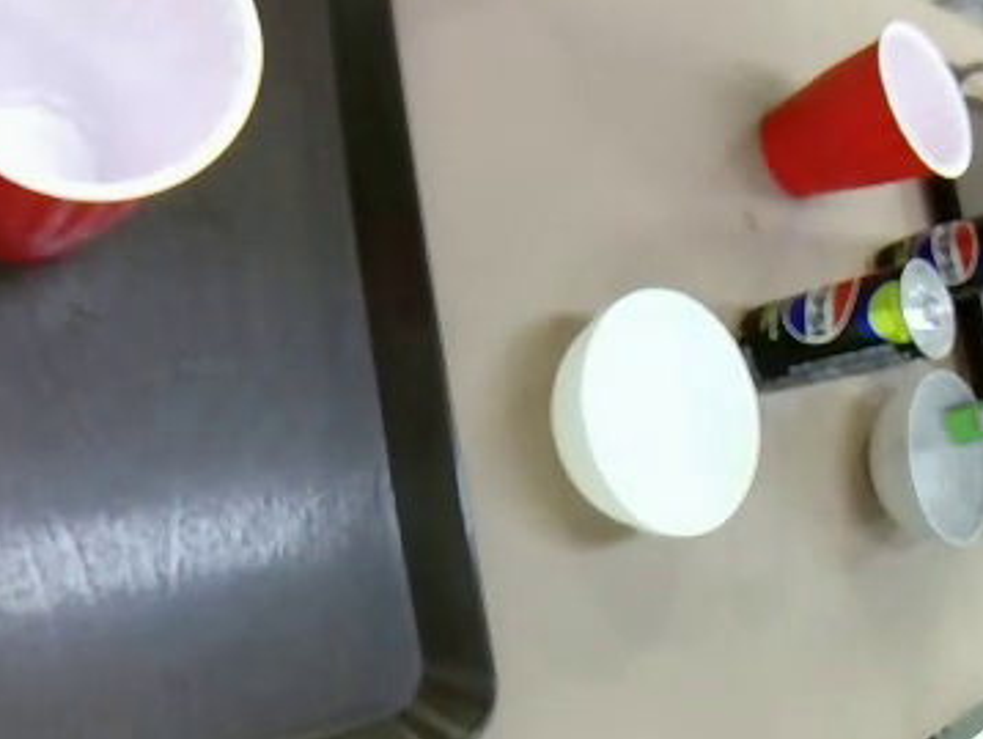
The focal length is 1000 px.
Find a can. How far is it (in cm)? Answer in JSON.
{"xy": [871, 322], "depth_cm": 48.6}
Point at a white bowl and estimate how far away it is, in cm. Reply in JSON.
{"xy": [657, 394], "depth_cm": 44.5}
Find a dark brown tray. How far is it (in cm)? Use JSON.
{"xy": [94, 531], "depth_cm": 31.5}
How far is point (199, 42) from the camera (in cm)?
26.5
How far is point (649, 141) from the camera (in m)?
0.532
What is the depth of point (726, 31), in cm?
59.4
